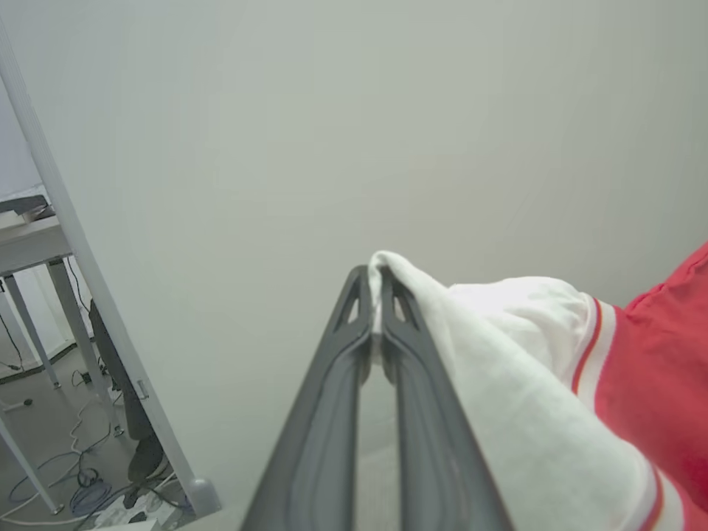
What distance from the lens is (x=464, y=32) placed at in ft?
1.760

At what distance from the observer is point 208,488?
26.56 inches

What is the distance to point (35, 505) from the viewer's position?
1.113 m

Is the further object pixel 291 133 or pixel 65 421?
pixel 65 421

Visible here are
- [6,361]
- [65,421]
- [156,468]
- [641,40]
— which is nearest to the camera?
[641,40]

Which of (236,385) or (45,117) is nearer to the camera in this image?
(45,117)

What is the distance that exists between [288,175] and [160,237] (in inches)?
8.66

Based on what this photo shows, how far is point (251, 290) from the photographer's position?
59.4 cm

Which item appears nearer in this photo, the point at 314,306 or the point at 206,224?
the point at 206,224

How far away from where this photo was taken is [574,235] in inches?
25.56

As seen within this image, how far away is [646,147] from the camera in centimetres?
62.6

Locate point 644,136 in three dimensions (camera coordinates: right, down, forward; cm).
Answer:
(53.0, -23.6, 62.1)

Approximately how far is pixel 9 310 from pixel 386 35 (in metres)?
2.602

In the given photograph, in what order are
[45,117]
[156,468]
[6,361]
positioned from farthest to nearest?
[6,361] > [156,468] > [45,117]

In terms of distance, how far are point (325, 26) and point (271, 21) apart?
0.257ft

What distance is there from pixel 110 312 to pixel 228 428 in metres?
0.284

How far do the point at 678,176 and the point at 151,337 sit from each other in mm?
997

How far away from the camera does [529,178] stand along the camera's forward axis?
24.04 inches

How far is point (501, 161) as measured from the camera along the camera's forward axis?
23.49 inches

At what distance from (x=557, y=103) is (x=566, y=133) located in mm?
53

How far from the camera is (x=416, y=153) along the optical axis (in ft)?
1.882

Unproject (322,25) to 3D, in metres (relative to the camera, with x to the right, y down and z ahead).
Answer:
(-0.045, -0.352, 0.509)

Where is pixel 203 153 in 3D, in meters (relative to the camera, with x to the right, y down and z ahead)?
(-0.224, -0.168, 0.533)
